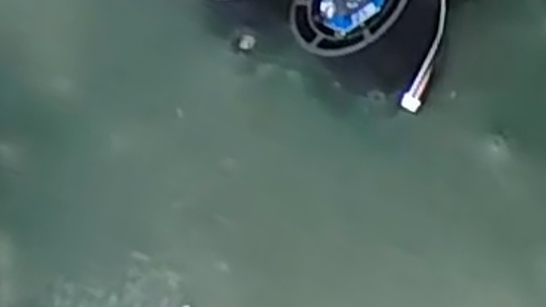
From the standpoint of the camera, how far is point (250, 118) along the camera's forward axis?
1.282 feet

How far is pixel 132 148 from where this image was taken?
15.33 inches

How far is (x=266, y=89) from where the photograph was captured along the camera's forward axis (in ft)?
1.306

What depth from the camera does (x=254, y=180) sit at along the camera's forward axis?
1.221 ft

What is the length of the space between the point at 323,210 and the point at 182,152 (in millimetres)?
62

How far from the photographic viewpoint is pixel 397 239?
0.347 metres

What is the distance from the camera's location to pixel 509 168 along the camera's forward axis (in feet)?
1.172

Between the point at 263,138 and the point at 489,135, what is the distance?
0.286 ft

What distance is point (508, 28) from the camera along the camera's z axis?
15.80 inches

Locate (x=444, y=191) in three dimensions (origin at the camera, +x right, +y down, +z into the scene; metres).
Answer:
(0.063, 0.014, 0.356)

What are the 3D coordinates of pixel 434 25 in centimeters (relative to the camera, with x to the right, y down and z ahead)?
(6.4, -5.1, 38.7)

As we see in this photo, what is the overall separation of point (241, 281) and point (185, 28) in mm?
122

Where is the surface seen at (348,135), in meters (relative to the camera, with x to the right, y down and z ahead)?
(0.029, -0.007, 0.379)

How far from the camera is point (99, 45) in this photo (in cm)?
43.3

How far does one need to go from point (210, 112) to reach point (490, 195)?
0.380 feet

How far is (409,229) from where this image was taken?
0.349m
